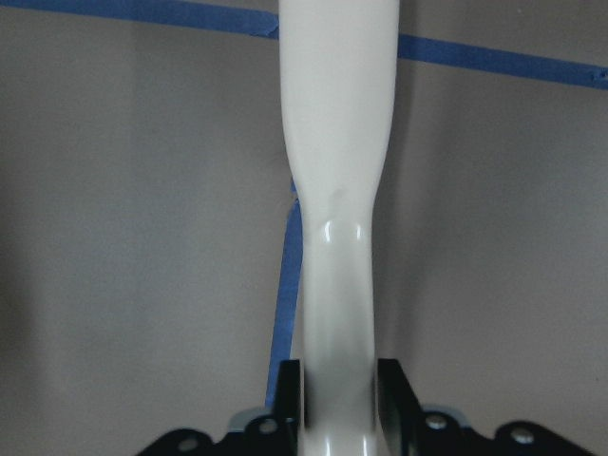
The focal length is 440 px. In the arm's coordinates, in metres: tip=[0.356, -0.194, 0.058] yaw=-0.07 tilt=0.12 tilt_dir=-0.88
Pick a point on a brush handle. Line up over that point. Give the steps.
Brush handle: at (338, 43)
Going straight down, the gripper lands at: (338, 387)
Offset right in the image ~ 0.004 m
Offset up in the image ~ 0.121 m
Image right, in the arm's axes = (cos(yaw), sin(yaw)) = (cos(-0.07), sin(-0.07)) = (0.998, -0.070)
Image up, in the arm's axes = (-sin(yaw), cos(yaw)) = (0.070, 0.998)
Move = offset right * image right + offset up * image up = 0.004 * (0.998, -0.070) + 0.121 * (0.070, 0.998) = (0.012, 0.120) m
Goal = tip + move = (0.356, -0.194) + (0.012, 0.120) = (0.368, -0.074) m
Length of the move = sqrt(0.012**2 + 0.120**2) = 0.121 m
Lined up before moving (within 0.02 m)? 0.121 >= 0.02, so no
